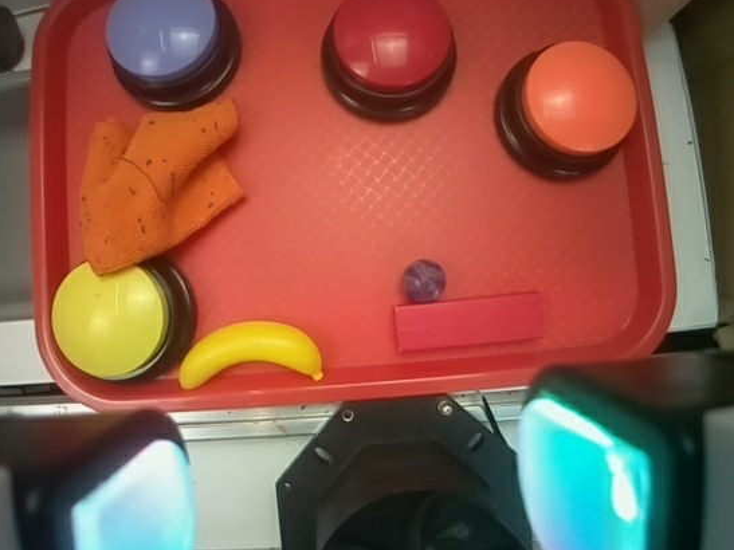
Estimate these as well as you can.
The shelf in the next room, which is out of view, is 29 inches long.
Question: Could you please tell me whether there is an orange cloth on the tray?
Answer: Yes, there is.

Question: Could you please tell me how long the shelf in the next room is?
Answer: 29 inches.

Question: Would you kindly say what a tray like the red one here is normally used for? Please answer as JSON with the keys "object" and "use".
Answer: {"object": "tray", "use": "carrying or holding items"}

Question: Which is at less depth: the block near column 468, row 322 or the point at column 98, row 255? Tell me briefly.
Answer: The point at column 98, row 255 is closest.

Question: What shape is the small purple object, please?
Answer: Round, like a ball.

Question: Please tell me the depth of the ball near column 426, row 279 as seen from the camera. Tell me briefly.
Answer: Maybe 26.8 cm.

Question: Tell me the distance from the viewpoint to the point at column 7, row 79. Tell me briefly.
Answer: That's 29.5 cm.

